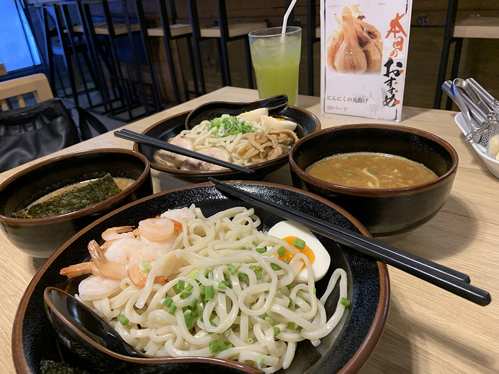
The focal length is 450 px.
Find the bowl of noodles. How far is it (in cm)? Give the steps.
Location: (230, 142)
Edge pixels: (134, 149), (319, 128)
Apparent size = sqrt((319 - 134)^2 + (149 - 128)^2) = 186 px
True size ≈ 21.9 cm
Depth = focal length * true size / apparent size = 450 * 21.9 / 186 = 53.0 cm
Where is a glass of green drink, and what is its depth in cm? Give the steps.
Location: (277, 61)
Edge pixels: (274, 27), (290, 104)
Apparent size = sqrt((290 - 274)^2 + (104 - 27)^2) = 79 px
True size ≈ 11.5 cm
Depth = focal length * true size / apparent size = 450 * 11.5 / 79 = 65.5 cm
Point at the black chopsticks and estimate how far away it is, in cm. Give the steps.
Location: (370, 247)
Edge pixels: (210, 179), (490, 297)
Apparent size = sqrt((490 - 210)^2 + (297 - 179)^2) = 304 px
True size ≈ 20.3 cm
Depth = focal length * true size / apparent size = 450 * 20.3 / 304 = 30.0 cm
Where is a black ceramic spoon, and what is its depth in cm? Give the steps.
Location: (231, 109)
Edge pixels: (185, 119), (286, 98)
Apparent size = sqrt((286 - 185)^2 + (119 - 98)^2) = 103 px
True size ≈ 14.1 cm
Depth = focal length * true size / apparent size = 450 * 14.1 / 103 = 61.6 cm
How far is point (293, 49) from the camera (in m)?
0.656
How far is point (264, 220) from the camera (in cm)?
39.3
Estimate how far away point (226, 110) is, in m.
0.632
